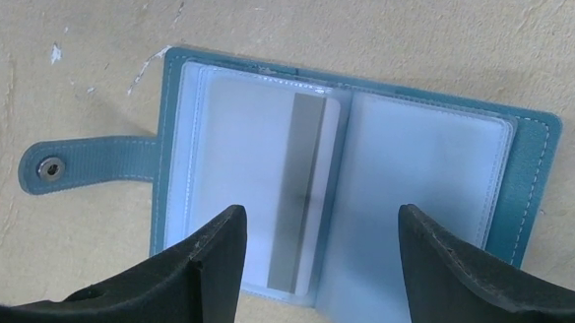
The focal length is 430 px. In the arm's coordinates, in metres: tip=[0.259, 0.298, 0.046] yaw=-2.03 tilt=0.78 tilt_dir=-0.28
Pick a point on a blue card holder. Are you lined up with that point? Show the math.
Blue card holder: pixel (322, 148)
Where the gripper would land if lowered straight down: (333, 198)
Error right in the picture ≈ -0.004 m
Error up in the picture ≈ 0.021 m
Picture right, in the arm's axes = (cos(yaw), sin(yaw)) = (cos(-2.03), sin(-2.03)) = (-0.443, -0.896)
Picture up, in the arm's axes = (-sin(yaw), cos(yaw)) = (0.896, -0.443)
Move = error right × picture right + error up × picture up = -0.004 × (-0.443, -0.896) + 0.021 × (0.896, -0.443) = (0.021, -0.006) m
Goal = tip + move = (0.259, 0.298) + (0.021, -0.006) = (0.280, 0.292) m
Length of the move = √(0.021² + (-0.006)²) = 0.022 m
Lined up (within 0.02 m)? 0.022 ≥ 0.02, so no
